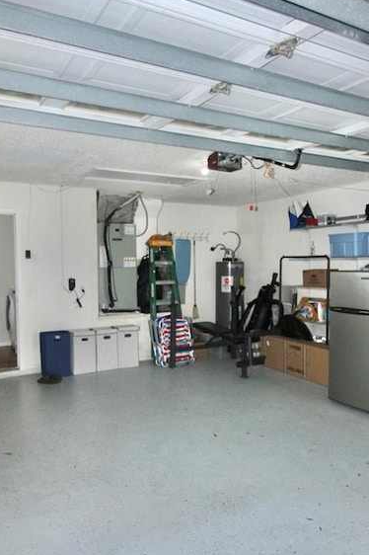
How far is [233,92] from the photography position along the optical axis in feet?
8.35

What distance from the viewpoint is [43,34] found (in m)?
1.74

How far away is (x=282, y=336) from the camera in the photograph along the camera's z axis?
20.5 ft

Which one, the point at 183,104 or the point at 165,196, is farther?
the point at 165,196

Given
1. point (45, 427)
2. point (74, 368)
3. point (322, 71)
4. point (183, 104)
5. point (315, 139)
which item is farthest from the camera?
point (74, 368)

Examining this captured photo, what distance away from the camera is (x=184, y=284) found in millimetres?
7494

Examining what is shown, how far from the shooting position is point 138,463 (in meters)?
3.38

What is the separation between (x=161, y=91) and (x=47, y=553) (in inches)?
101

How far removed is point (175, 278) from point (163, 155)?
293 centimetres

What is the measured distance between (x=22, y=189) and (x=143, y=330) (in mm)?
2651

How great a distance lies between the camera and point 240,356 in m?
6.59

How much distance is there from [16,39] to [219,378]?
4633 millimetres

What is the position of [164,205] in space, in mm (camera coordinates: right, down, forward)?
(-317, -1136, 7239)

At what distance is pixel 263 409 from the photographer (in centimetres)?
458

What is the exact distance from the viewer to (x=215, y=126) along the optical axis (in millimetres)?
3097

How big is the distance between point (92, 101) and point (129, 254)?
4.52m

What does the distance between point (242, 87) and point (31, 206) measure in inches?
172

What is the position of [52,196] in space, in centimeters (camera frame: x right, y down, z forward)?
(-178, -110, 618)

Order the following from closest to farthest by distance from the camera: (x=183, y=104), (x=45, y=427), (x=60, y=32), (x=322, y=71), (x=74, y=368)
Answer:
(x=60, y=32), (x=322, y=71), (x=183, y=104), (x=45, y=427), (x=74, y=368)

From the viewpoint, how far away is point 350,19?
151 centimetres

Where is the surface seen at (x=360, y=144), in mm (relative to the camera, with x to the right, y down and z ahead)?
(1324, -994, 3379)

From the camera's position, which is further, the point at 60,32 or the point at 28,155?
the point at 28,155
